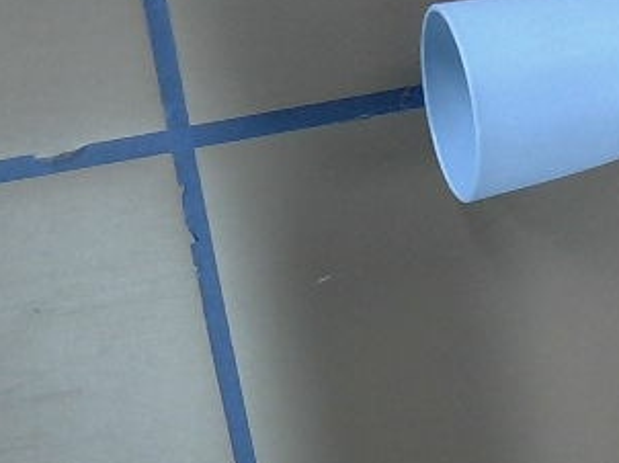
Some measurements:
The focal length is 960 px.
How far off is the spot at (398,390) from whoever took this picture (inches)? roughly 17.5 in
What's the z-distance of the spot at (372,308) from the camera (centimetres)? roughly 43.5 cm
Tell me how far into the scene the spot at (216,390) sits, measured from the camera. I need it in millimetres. roughly 441 mm
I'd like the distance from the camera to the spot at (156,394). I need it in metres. roughly 0.441 m
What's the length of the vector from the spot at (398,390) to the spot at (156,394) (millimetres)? roughly 112 mm
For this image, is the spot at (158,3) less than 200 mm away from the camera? no
